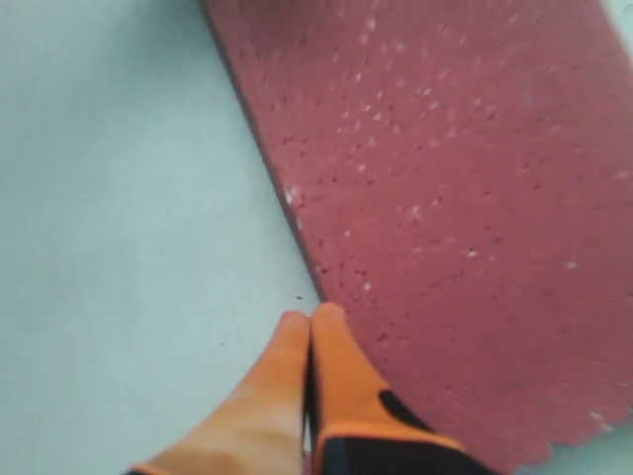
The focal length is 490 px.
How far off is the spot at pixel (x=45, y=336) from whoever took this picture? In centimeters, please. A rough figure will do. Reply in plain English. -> It's roughly 19 centimetres from the lens.
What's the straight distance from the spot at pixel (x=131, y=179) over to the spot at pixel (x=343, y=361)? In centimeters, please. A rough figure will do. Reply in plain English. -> Around 13 centimetres, point to point.
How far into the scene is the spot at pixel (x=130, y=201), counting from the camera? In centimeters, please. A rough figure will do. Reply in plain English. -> It's 19 centimetres away.
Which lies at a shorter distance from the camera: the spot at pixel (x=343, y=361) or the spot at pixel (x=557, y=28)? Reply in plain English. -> Should be the spot at pixel (x=343, y=361).
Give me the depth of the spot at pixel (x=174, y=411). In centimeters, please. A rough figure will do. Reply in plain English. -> Approximately 18 centimetres.
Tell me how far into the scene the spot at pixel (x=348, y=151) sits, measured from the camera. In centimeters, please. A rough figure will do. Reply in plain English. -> I'd estimate 17 centimetres.
